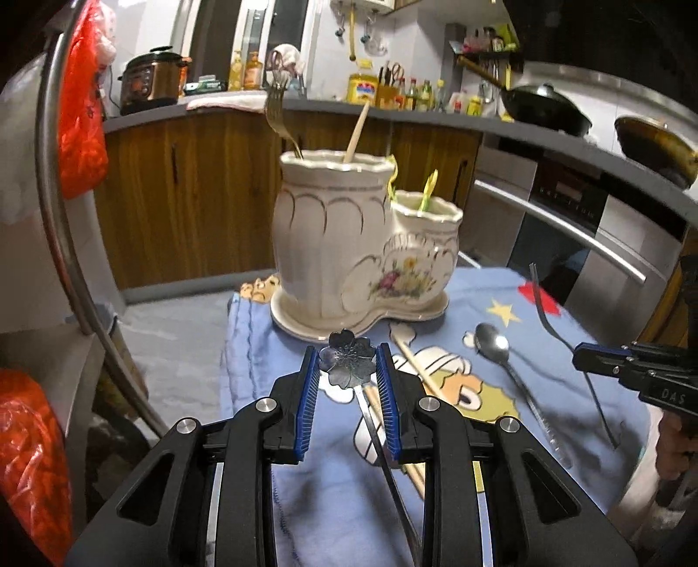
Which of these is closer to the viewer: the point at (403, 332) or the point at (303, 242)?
the point at (303, 242)

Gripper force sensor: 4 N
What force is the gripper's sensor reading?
4 N

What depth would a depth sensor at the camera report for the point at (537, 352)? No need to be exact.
248 millimeters

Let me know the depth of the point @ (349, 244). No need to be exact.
174 millimeters

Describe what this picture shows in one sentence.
In a kitchen, a black gripper holds a utensil with a flower-shaped end over a blue patterned cloth, where a cream ceramic utensil holder stands near a spoon and some chopsticks.

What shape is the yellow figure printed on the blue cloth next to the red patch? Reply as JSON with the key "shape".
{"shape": "star"}

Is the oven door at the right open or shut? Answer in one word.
Shut

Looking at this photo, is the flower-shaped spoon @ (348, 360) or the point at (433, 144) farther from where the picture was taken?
the point at (433, 144)

